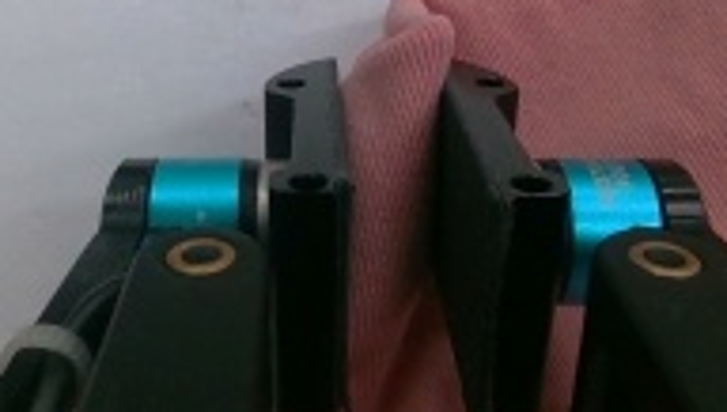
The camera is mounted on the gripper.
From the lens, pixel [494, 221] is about 7.9 centimetres away.
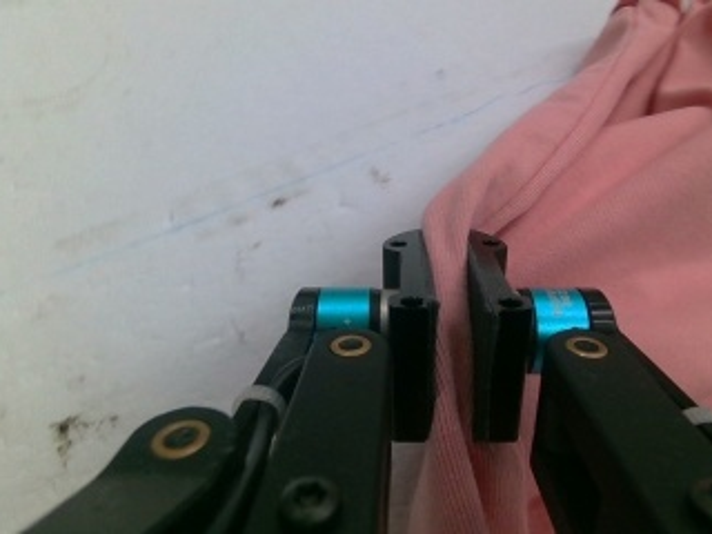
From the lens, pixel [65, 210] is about 13.8 centimetres away.
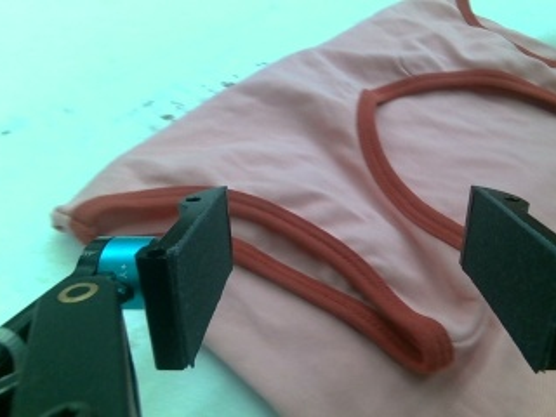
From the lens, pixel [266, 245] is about 15.7 centimetres away.
